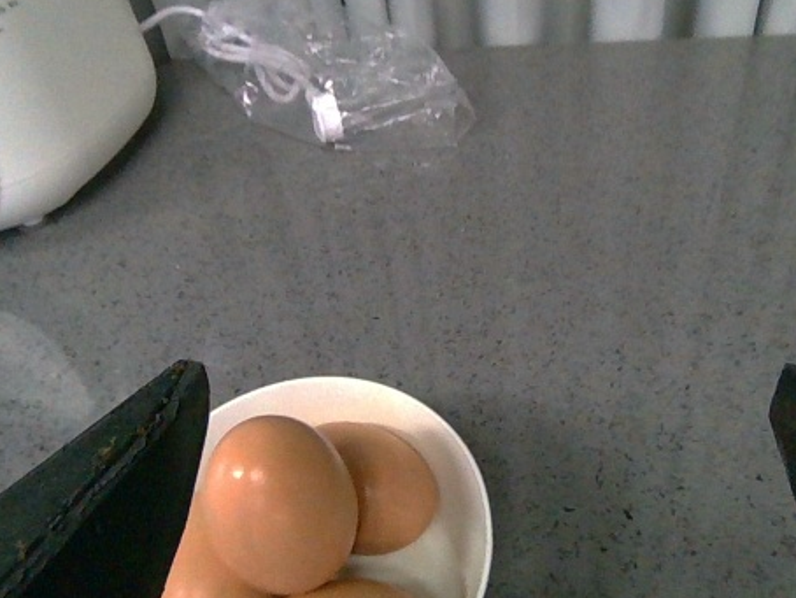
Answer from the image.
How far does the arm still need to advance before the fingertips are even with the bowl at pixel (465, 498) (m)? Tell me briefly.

The approach depth from the fingertips to the bowl at pixel (465, 498) is about 0.074 metres.

